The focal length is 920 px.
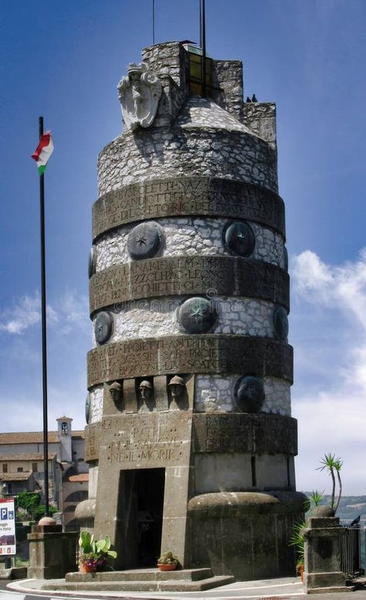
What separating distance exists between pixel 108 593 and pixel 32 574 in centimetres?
512

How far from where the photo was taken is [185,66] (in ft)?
88.2

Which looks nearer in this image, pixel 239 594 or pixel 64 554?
pixel 239 594

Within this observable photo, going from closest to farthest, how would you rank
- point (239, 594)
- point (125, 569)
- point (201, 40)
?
point (239, 594)
point (125, 569)
point (201, 40)

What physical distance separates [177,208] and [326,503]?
8258 millimetres

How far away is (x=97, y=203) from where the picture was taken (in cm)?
2588

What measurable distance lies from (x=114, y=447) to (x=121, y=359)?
2.26 meters

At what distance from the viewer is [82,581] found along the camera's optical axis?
2136 centimetres

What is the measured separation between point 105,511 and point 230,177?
30.3 ft

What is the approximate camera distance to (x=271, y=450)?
77.0 feet

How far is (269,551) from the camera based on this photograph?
22.5 meters

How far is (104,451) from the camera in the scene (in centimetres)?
2342

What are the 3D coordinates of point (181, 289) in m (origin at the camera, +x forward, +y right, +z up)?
(23.38, -0.03, 0.27)

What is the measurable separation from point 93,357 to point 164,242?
3845 millimetres

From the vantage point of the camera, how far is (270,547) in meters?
22.7

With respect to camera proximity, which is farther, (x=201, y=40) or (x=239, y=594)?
(x=201, y=40)

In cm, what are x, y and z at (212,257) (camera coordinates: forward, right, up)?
(2353, 76, 108)

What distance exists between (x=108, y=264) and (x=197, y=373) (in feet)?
14.1

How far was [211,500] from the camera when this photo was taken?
21969mm

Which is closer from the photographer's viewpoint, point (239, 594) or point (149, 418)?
point (239, 594)

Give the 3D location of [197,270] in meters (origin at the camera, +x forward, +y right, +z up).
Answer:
(23.42, 0.36, 0.75)

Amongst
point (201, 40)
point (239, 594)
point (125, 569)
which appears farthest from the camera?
point (201, 40)

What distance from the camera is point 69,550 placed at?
80.5ft
